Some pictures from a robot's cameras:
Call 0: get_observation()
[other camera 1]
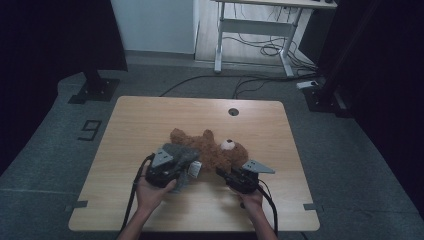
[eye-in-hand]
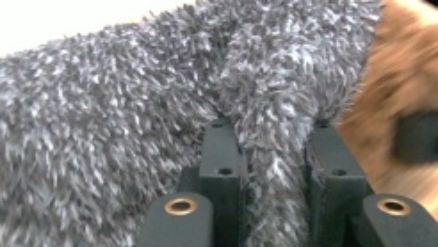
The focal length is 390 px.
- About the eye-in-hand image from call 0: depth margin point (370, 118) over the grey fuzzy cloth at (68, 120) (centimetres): 4
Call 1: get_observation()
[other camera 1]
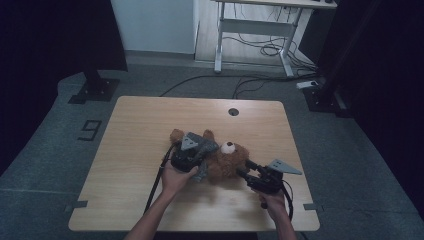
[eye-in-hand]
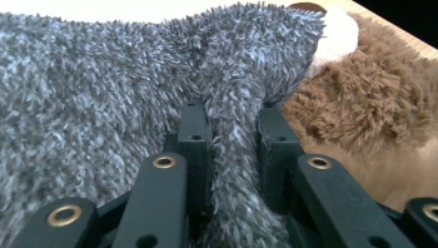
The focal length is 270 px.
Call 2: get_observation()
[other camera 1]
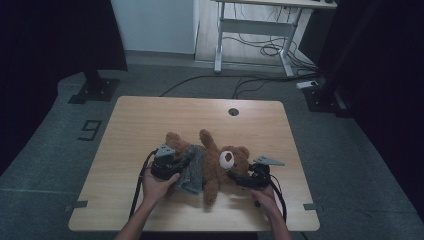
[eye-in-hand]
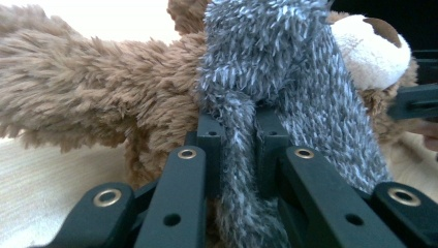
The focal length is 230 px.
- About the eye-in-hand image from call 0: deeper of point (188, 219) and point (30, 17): point (30, 17)
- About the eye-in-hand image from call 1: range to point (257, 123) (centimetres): 9
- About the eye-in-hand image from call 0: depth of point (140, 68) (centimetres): 14
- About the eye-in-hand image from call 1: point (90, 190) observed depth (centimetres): 10
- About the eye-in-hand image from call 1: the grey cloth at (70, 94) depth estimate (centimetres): 11
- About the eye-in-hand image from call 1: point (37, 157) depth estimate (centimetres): 10
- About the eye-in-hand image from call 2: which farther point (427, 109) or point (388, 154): point (388, 154)
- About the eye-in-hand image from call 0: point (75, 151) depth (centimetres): 12
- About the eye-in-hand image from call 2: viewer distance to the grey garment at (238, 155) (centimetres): 8
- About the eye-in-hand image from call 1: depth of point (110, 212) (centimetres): 7
